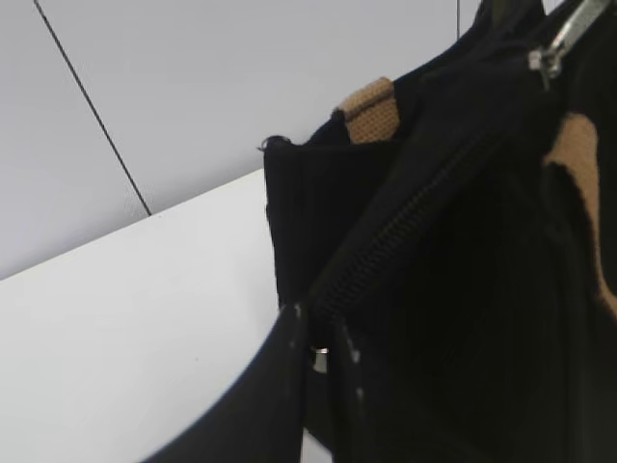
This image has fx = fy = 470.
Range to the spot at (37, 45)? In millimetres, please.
428 mm.

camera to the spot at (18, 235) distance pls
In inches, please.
20.6 in.

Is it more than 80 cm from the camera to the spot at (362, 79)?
No.

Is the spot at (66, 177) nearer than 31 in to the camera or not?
Yes.

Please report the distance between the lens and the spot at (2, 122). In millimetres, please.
449 mm.

